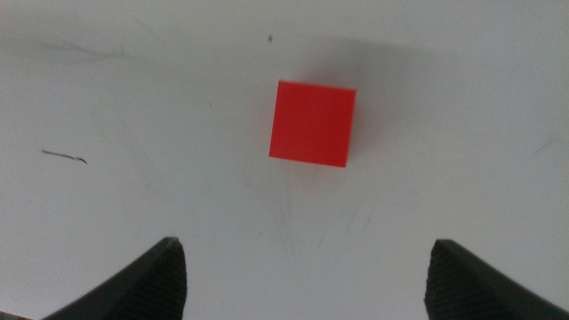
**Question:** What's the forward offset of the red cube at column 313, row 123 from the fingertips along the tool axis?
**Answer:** Estimated 14 cm.

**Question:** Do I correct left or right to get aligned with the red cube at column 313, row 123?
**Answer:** Right, no doubt.

